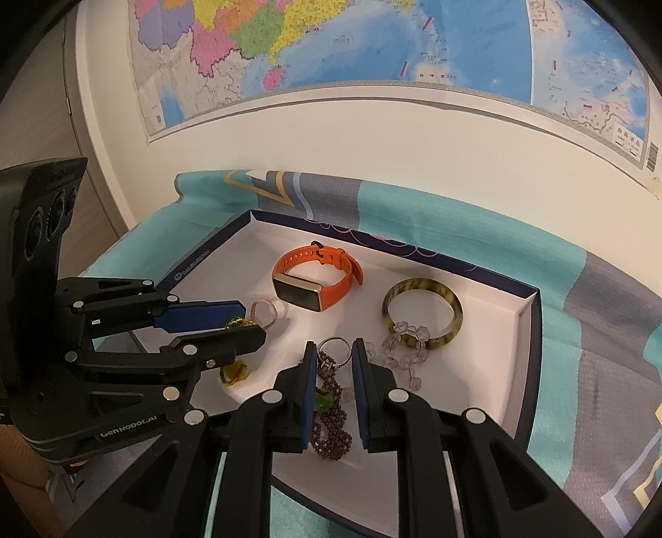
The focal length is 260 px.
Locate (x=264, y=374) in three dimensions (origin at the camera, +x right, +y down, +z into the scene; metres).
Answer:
(-0.047, 0.061, 0.164)

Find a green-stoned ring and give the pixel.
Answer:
(322,401)

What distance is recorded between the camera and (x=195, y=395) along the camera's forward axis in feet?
0.506

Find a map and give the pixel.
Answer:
[371, 42]

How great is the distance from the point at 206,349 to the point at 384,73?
0.264 meters

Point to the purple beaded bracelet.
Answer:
(332, 427)

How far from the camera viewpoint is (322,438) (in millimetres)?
129

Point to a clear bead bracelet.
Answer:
[403, 351]

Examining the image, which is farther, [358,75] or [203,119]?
[203,119]

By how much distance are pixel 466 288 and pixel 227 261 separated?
227 millimetres

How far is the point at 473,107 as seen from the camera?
15.4cm

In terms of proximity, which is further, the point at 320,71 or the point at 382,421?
the point at 320,71

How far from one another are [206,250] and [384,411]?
9.23 inches

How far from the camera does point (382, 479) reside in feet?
0.358

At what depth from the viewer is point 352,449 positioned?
4.89 inches

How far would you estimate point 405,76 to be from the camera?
0.543ft

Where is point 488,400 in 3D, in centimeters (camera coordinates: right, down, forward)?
(10.1, 7.4, 13.0)

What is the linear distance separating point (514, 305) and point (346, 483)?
0.177 meters

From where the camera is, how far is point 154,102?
352 millimetres

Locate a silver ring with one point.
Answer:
(334,345)

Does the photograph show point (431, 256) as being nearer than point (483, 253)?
Yes

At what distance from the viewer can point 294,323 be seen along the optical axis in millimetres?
191
